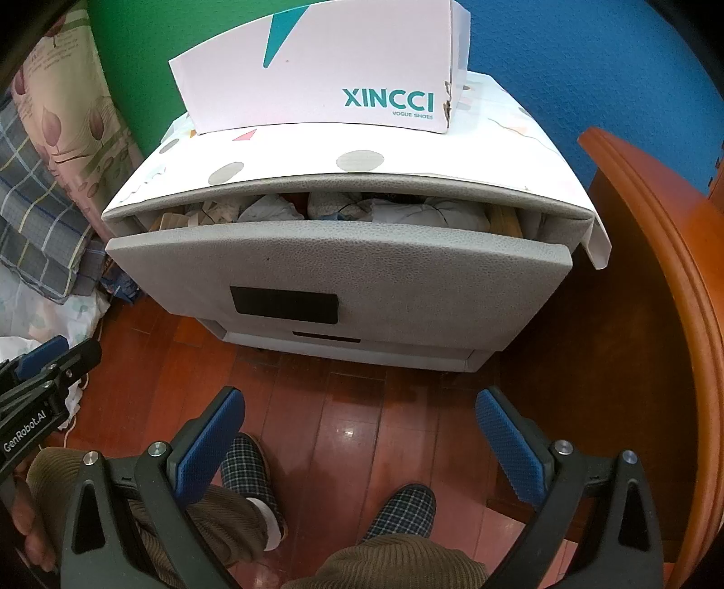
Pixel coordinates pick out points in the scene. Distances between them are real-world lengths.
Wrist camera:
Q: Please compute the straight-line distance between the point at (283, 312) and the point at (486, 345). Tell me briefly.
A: Around 207 mm, point to point.
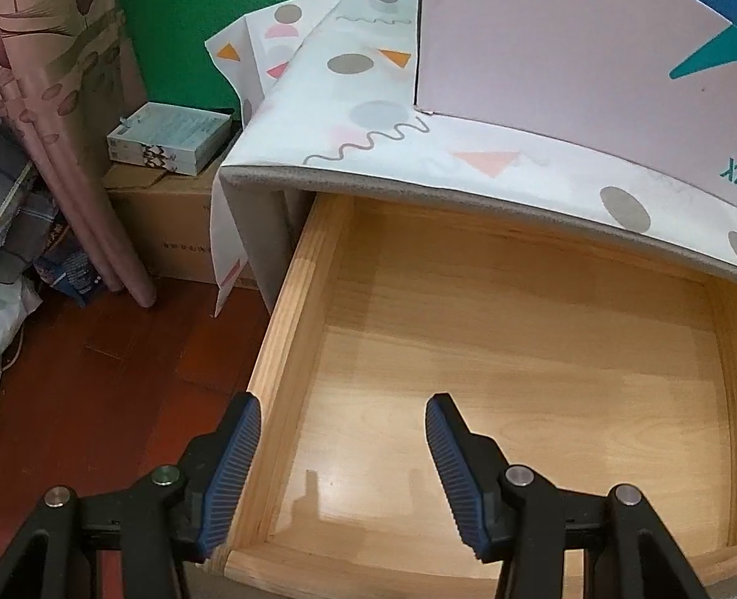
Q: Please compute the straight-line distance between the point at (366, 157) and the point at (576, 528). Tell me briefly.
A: Around 163 mm, point to point.
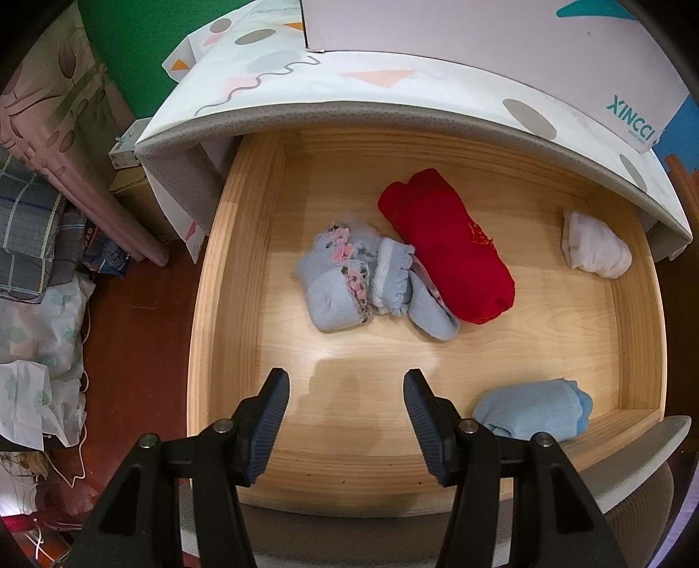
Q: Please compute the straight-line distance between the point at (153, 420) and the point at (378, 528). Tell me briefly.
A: Around 623 mm, point to point.
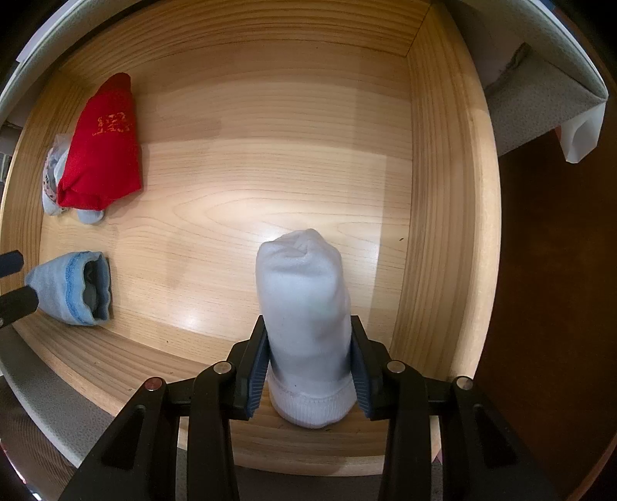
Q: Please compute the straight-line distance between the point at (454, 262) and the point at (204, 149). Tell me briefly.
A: Around 179 mm, point to point.
